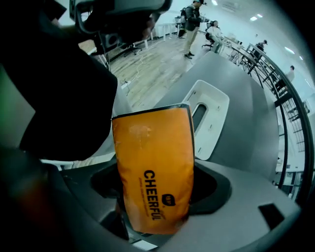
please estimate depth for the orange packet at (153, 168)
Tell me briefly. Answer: 7.5 cm.
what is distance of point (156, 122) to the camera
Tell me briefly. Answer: Maybe 8.1 cm.
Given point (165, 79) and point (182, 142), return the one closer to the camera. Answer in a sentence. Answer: Point (182, 142) is the nearer one.
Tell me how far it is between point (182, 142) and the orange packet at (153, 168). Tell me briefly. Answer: Roughly 4.2 cm in a straight line.
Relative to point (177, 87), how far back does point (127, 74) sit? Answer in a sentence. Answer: My estimate is 139.9 cm.
